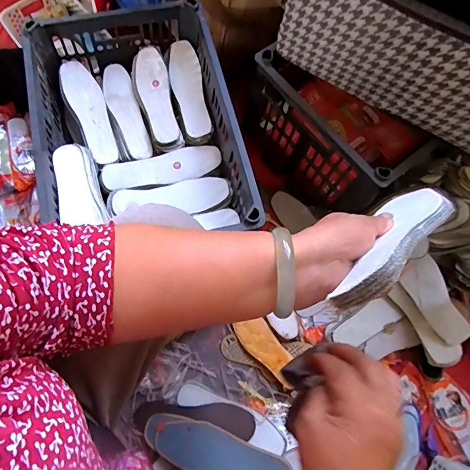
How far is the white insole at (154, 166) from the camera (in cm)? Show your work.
Endpoints: (100, 183), (221, 156)
Real span ≈ 24.2 cm
Span in the image = √((221 - 100)² + (183 - 156)²) = 124 px
Focal length ≈ 370 px
Depth = focal length × real span / span in the image = 370 × 24.2 / 124 = 72.2 cm
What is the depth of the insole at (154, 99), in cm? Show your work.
Endpoints: (143, 47), (168, 151)
Real span ≈ 21.6 cm
Span in the image = √((168 - 143)² + (151 - 47)²) = 107 px
Depth = focal length × real span / span in the image = 370 × 21.6 / 107 = 74.7 cm
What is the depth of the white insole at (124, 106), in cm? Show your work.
Endpoints: (110, 64), (140, 159)
Real span ≈ 20.6 cm
Span in the image = √((140 - 110)² + (159 - 64)²) = 100 px
Depth = focal length × real span / span in the image = 370 × 20.6 / 100 = 76.2 cm
